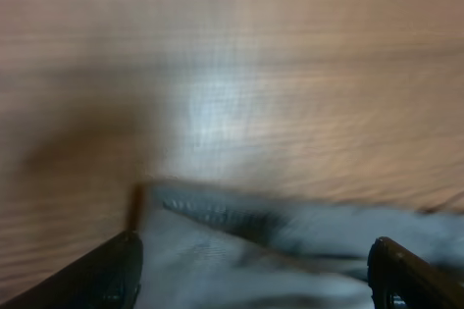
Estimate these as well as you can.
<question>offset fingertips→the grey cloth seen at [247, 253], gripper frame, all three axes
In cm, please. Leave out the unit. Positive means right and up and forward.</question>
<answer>(-0.5, -5.6, 5.1)</answer>
